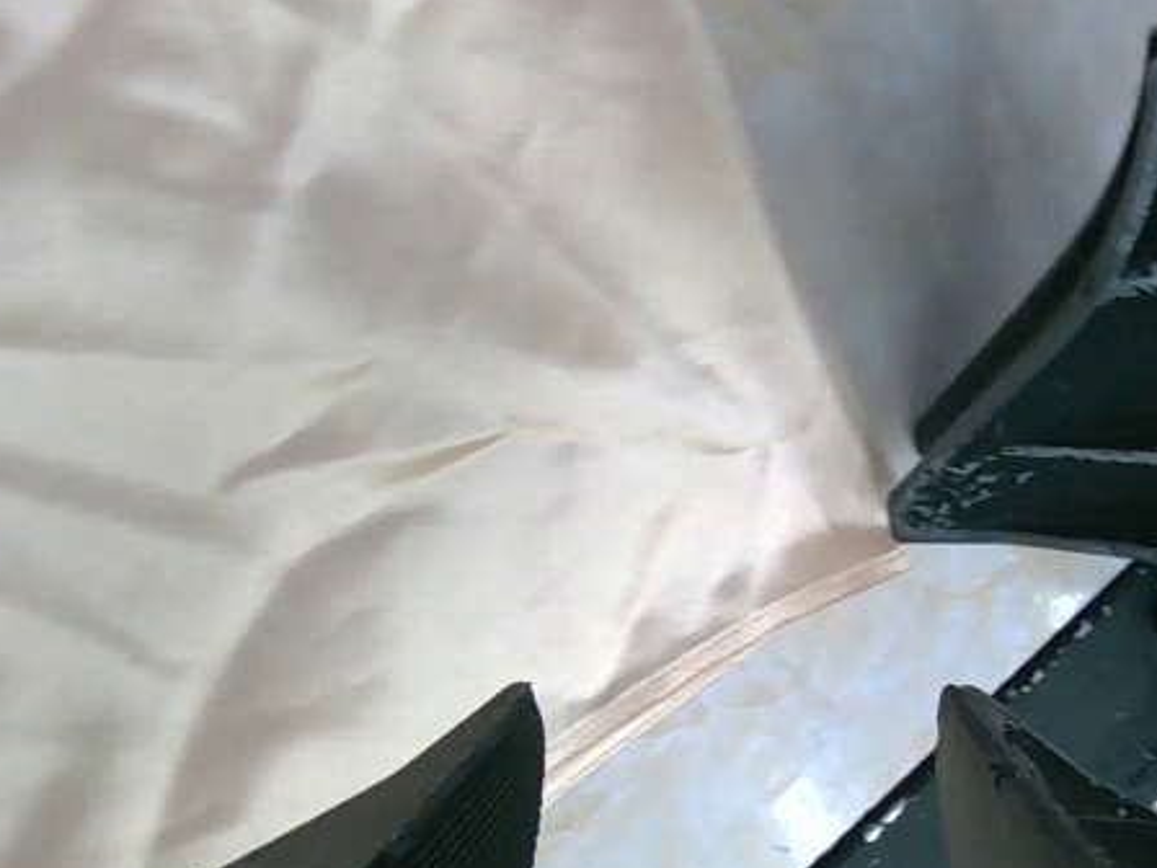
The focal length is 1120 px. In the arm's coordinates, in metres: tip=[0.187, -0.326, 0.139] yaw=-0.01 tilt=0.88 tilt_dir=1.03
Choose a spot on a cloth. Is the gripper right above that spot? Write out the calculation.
Cloth: at (300, 331)
Where the gripper would land: (453, 588)
Error right in the image ~ -0.031 m
Error up in the image ~ 0.057 m
Image right, in the arm's axes = (cos(yaw), sin(yaw)) = (cos(-0.01), sin(-0.01)) = (1.000, -0.010)
Image up, in the arm's axes = (-sin(yaw), cos(yaw)) = (0.010, 1.000)
Move = error right * image right + error up * image up = -0.031 * (1.000, -0.010) + 0.057 * (0.010, 1.000) = (-0.030, 0.057) m
Target = tip + move = (0.187, -0.326) + (-0.030, 0.057) = (0.157, -0.269) m
Distance to move = sqrt((-0.030)**2 + 0.057**2) = 0.064 m
Lined up (within 0.02 m)? 0.064 >= 0.02, so no
